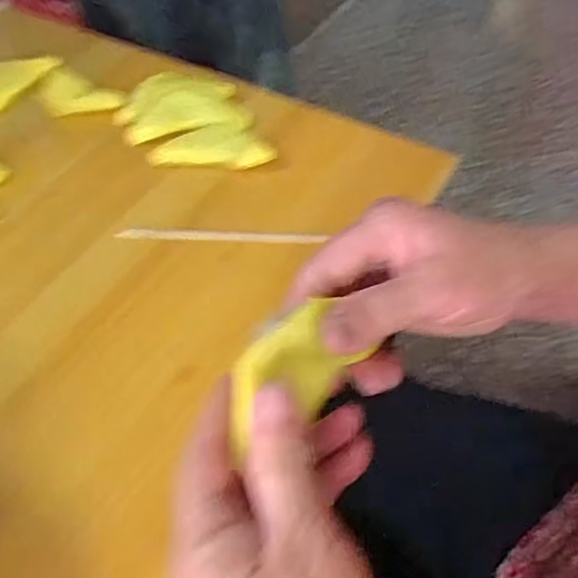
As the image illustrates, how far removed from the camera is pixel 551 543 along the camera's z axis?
1.135ft

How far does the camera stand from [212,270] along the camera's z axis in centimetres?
44.3

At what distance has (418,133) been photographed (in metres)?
1.37

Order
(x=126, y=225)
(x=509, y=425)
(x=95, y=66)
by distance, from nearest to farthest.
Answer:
(x=509, y=425)
(x=126, y=225)
(x=95, y=66)

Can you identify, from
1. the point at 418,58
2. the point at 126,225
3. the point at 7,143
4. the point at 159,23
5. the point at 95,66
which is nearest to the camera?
the point at 126,225

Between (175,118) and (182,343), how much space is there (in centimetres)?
23.5

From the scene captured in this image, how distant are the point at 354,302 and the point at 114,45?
21.10 inches

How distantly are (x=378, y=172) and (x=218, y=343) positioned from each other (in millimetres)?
244

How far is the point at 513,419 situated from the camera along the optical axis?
1.393 feet

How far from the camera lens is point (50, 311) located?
441mm

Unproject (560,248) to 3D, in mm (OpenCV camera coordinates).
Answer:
(132, -20, 281)

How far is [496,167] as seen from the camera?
1225 millimetres

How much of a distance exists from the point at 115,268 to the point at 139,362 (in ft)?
0.30

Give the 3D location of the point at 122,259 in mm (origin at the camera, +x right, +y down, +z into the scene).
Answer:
(-134, -24, 463)

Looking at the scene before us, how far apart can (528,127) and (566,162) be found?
12.2cm

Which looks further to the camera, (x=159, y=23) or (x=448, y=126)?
(x=448, y=126)

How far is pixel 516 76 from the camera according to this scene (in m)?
1.38

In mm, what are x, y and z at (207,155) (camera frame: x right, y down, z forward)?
(-73, -119, 514)

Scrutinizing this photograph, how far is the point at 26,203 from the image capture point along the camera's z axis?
0.50m

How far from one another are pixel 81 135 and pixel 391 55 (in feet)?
4.06

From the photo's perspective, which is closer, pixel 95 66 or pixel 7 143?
pixel 7 143

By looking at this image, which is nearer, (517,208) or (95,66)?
(95,66)

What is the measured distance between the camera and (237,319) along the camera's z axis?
1.381 ft
